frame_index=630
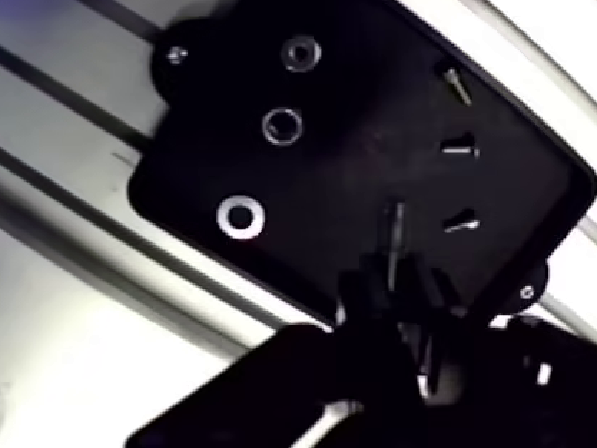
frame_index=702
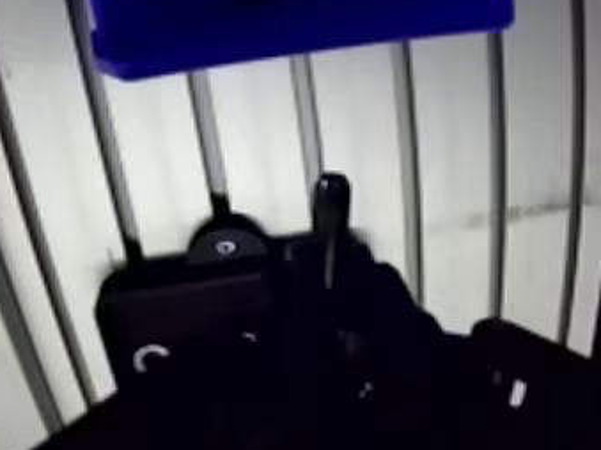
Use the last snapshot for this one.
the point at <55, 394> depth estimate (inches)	15.5
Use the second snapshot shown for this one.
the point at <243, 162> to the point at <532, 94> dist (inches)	6.1
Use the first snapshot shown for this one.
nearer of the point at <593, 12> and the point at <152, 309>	point at <593, 12>
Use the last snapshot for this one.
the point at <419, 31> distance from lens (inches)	9.7
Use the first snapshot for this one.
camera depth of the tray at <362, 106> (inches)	9.9
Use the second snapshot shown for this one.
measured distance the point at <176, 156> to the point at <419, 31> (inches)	5.7
